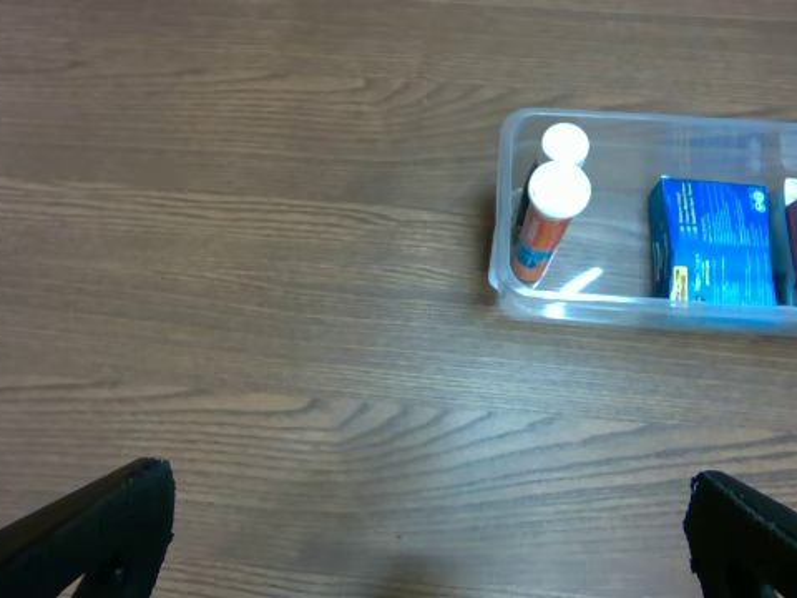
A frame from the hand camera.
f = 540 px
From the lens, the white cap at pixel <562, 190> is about 30 cm away.
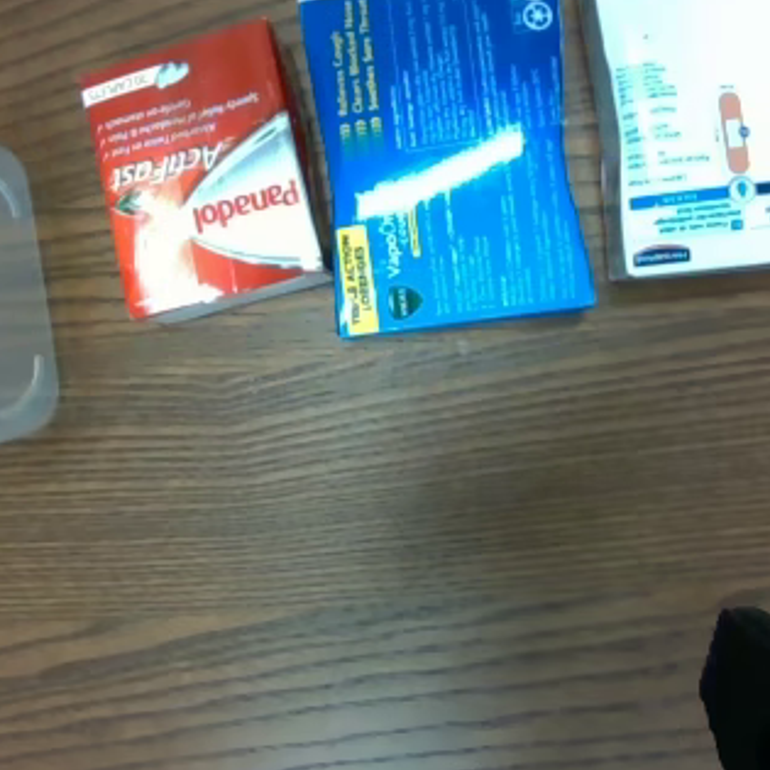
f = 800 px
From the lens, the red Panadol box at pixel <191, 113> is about 27 cm away.
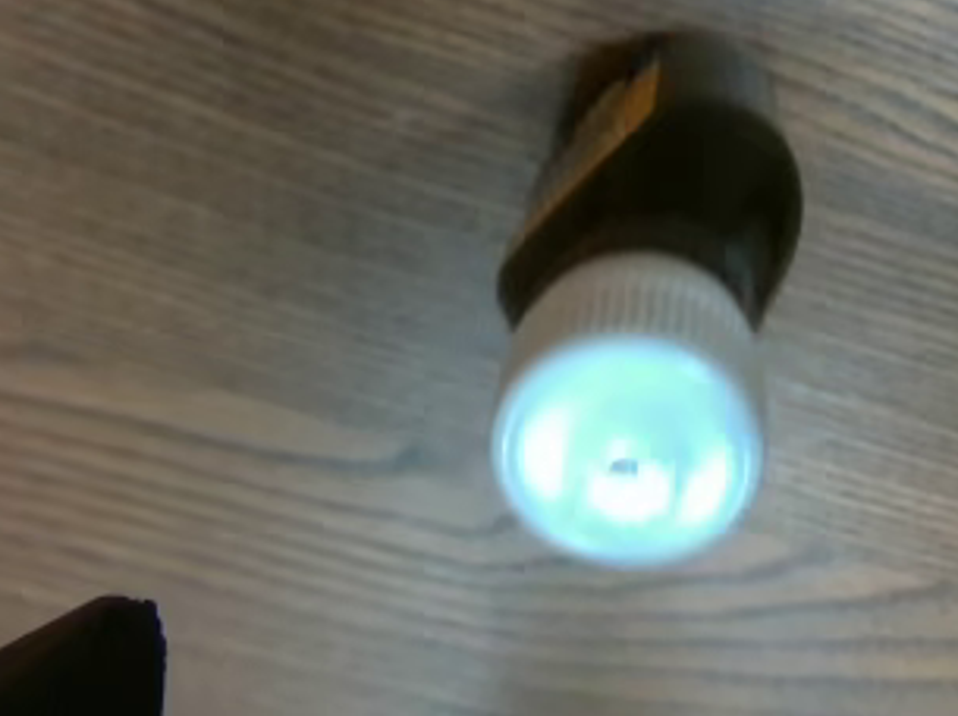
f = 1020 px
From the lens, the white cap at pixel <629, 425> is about 10 cm away.
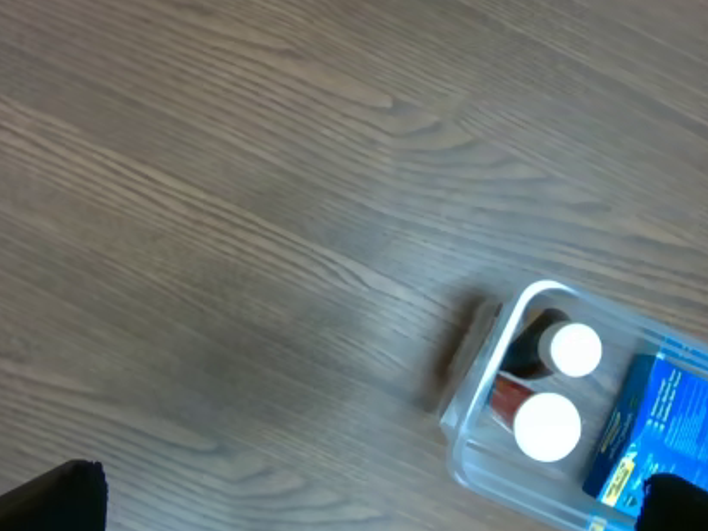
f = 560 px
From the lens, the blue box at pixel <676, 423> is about 39 cm away.
